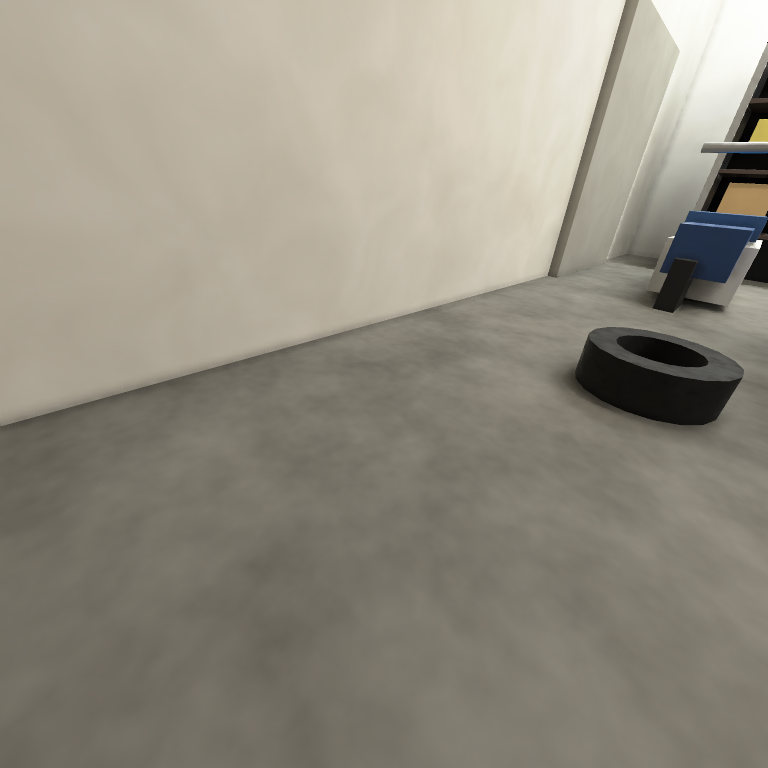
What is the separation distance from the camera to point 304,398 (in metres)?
0.98

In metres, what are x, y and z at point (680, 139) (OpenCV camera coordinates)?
(2.987, -2.463, 3.624)

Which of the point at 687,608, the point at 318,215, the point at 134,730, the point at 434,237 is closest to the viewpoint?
the point at 134,730

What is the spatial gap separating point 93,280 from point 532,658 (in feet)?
3.58

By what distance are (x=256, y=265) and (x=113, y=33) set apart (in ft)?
1.69

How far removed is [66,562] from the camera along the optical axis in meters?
0.54

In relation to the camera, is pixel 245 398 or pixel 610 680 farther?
pixel 245 398

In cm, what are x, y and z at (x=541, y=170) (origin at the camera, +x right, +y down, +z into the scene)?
(90.1, -122.1, 205.7)

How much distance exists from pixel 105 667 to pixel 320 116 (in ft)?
4.18

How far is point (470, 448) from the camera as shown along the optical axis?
84.3 centimetres

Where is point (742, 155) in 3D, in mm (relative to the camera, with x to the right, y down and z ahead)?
(2988, -1905, 2998)

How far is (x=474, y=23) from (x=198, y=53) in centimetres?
107.0

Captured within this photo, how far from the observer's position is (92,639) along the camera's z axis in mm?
455

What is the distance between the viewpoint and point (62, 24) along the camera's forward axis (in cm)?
64.3

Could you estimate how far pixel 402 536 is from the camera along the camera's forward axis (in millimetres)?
619

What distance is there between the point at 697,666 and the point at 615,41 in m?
2.99

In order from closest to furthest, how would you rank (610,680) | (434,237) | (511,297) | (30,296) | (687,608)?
(610,680) → (687,608) → (30,296) → (434,237) → (511,297)

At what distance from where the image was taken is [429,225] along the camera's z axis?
1.55 metres

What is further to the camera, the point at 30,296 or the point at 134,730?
the point at 30,296

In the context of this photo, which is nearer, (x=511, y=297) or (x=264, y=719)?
(x=264, y=719)

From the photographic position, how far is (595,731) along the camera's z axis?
1.345ft

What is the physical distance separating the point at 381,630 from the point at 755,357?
1.91m

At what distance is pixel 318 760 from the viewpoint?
374 millimetres
